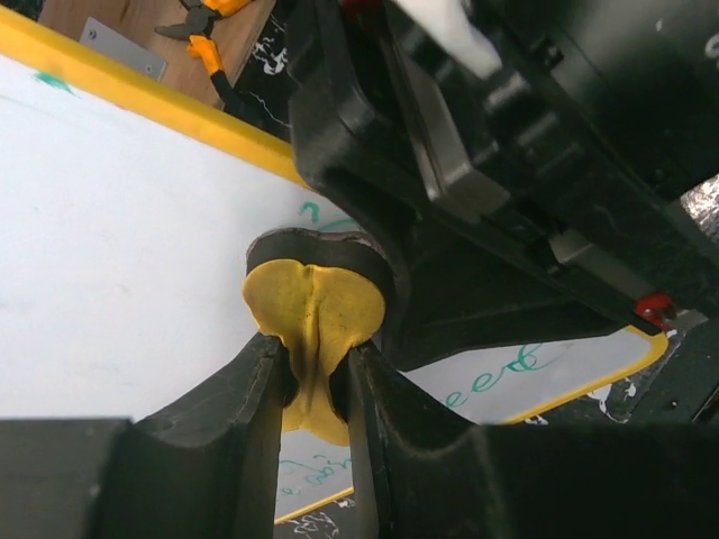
Q: From the camera, how far is the eraser at column 317, row 304? I need it in mm. Number only.
A: 117
Q: Which is the closer of the two, the surface at column 334, row 108 or the surface at column 305, row 248?
A: surface at column 334, row 108
Q: the depth at the surface at column 305, row 412? I need it in mm. Number only.
A: 136
Q: What is the distance between the surface at column 309, row 216 and the surface at column 305, row 248, measured point to point? I need it in mm. Number only.
A: 8
Q: How far does the surface at column 53, row 43 lie from the point of view of this shot? I need it in mm. Number only.
A: 79
Q: How far is it from the surface at column 53, row 43 over to the eraser at column 317, row 304? I need it in mm. Number only.
A: 74
Q: I'd like the distance from the camera to the surface at column 334, row 176. I need it in mm. Number only.
A: 78
